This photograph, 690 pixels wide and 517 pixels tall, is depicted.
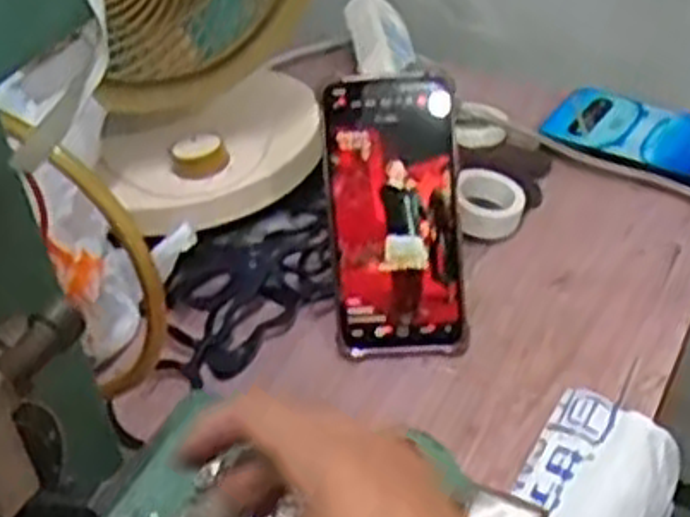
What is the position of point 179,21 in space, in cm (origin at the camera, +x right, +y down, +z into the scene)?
(-10.4, -14.8, 66.6)

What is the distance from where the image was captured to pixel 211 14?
77.2cm

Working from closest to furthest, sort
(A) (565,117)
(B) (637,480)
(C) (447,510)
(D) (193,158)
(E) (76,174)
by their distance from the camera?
(C) (447,510) < (E) (76,174) < (B) (637,480) < (D) (193,158) < (A) (565,117)

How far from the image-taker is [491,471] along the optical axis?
1.869 feet

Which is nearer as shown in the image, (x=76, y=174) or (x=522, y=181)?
(x=76, y=174)

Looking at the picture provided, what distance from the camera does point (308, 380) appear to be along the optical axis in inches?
25.60

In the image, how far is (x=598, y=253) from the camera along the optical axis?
70.5cm

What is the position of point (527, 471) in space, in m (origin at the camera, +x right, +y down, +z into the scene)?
(0.099, 0.115, 0.577)

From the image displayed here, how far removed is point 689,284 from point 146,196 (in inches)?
14.21

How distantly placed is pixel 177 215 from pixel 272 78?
177mm

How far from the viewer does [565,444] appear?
0.585 m

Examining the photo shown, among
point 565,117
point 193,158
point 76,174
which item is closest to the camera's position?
point 76,174

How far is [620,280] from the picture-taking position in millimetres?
686

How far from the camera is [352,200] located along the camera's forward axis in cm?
62.9

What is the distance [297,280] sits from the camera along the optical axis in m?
0.699

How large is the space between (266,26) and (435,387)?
25.0 cm

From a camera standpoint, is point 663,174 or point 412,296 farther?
point 663,174

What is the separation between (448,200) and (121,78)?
8.59 inches

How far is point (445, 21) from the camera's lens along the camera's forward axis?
1119 mm

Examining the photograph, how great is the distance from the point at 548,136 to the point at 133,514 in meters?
0.435

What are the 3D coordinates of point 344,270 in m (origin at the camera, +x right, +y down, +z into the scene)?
(0.000, 0.007, 0.645)

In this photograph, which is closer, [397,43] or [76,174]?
[76,174]

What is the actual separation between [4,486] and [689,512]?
1.292 meters
